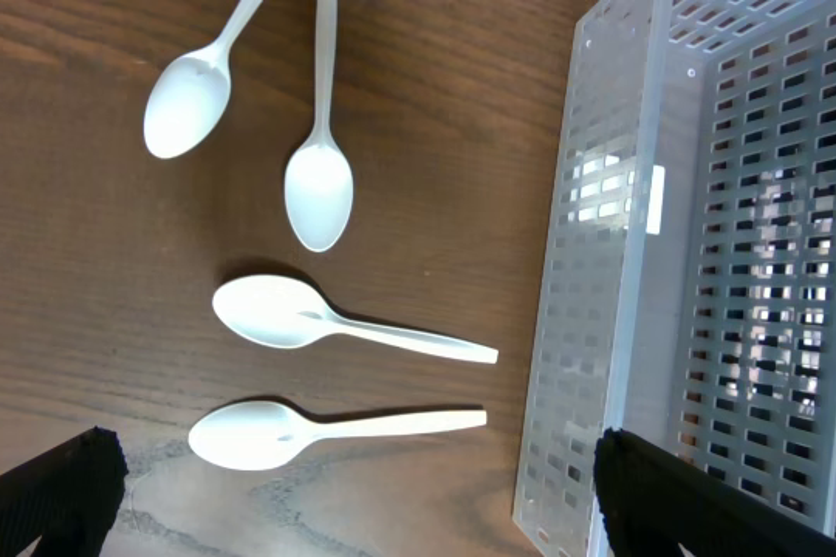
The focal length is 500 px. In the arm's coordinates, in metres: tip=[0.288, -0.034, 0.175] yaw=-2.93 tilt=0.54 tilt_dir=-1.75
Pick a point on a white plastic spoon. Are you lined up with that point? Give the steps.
White plastic spoon: at (189, 95)
Going straight down, the gripper lands at: (275, 352)
Gap right in the image: about -0.048 m
Gap up in the image: about 0.135 m
Image right, in the arm's axes = (cos(yaw), sin(yaw)) = (cos(-2.93), sin(-2.93)) = (-0.978, -0.210)
Image up, in the arm's axes = (-sin(yaw), cos(yaw)) = (0.210, -0.978)
Move = gap right * image right + gap up * image up = -0.048 * (-0.978, -0.210) + 0.135 * (0.210, -0.978) = (0.075, -0.122) m
Goal = tip + move = (0.288, -0.034) + (0.075, -0.122) = (0.363, -0.156) m
Length of the move = sqrt(0.075^2 + (-0.122)^2) = 0.143 m
Lined up (within 0.02 m)? 0.143 >= 0.02, so no
